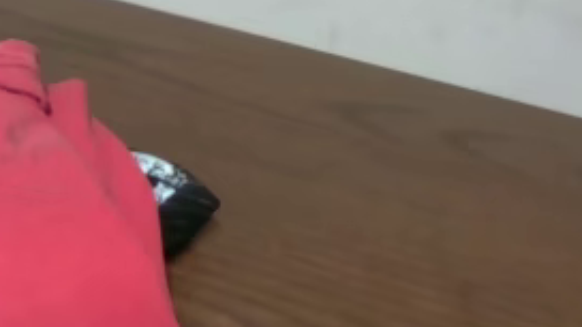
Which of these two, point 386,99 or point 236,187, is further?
point 386,99

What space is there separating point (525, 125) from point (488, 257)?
20.0 cm

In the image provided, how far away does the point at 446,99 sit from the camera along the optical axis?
0.589m

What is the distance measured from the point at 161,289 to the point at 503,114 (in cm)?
40.2

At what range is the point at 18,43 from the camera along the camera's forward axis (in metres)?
0.377

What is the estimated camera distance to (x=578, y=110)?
602 millimetres

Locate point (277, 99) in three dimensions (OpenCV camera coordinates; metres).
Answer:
(-0.010, -0.049, 0.533)

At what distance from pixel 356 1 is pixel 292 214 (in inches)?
10.01

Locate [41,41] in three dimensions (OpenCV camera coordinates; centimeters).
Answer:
(-18.8, -9.3, 53.9)

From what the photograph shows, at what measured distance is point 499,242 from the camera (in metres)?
0.427

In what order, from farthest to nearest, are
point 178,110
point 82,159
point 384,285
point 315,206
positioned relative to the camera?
point 178,110, point 315,206, point 384,285, point 82,159

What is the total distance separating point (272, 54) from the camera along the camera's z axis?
601 millimetres

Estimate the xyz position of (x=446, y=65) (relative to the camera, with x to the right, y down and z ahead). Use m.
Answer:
(0.137, -0.087, 0.606)

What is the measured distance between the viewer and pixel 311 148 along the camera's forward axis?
0.481m

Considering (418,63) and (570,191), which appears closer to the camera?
(570,191)

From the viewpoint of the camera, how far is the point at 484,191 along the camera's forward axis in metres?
0.476

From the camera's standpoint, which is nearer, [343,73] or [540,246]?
[540,246]

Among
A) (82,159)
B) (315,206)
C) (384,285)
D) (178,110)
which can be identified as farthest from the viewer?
(178,110)

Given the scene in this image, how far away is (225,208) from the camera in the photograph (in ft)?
1.336

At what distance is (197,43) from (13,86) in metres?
0.254

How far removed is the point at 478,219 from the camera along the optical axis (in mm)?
443

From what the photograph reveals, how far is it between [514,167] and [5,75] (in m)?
0.349

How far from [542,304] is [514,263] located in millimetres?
34
